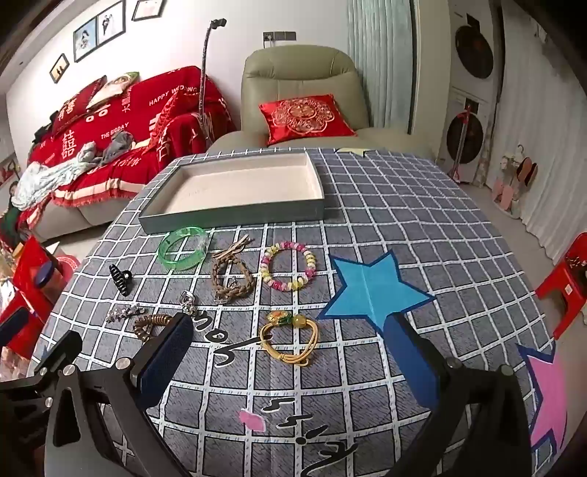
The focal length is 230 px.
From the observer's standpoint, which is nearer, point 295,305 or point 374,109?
point 295,305

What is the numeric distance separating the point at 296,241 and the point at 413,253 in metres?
0.16

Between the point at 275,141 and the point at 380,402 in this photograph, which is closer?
the point at 380,402

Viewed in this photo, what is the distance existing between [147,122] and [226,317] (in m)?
1.76

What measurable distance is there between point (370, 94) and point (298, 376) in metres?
1.58

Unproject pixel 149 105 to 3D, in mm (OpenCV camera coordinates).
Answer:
(-1032, -1090, 1191)

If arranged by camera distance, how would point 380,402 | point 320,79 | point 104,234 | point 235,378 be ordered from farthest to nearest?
point 320,79, point 104,234, point 235,378, point 380,402

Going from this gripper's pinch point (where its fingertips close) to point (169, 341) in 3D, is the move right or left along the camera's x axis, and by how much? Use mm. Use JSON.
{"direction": "left", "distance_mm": 50}

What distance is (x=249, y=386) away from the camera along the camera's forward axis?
16.4 centimetres

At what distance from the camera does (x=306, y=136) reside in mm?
931

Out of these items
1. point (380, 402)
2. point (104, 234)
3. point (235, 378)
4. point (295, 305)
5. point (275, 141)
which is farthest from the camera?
point (275, 141)

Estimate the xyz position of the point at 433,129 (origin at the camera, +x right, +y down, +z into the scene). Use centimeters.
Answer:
(91.9, -76.0, 104.5)

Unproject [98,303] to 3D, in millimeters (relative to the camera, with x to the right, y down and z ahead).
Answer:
(-263, 74, 226)

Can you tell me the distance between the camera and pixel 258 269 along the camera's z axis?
261 millimetres

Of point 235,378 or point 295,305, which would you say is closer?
point 235,378

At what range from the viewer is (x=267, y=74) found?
1.07 metres

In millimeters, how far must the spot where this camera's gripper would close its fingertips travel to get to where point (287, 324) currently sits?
87

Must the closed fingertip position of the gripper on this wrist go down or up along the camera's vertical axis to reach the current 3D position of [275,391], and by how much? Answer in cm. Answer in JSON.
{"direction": "down", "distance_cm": 8.0}

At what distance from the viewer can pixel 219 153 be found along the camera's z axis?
586 millimetres

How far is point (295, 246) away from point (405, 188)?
28.5cm

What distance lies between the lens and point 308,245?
28.8cm

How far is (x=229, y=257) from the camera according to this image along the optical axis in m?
0.27

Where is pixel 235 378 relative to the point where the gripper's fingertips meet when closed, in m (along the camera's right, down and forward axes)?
(-0.046, 0.074, 0.040)

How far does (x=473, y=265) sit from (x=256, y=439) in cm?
33.9

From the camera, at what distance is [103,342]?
0.604 ft

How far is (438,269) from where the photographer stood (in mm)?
244

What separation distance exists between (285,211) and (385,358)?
224 millimetres
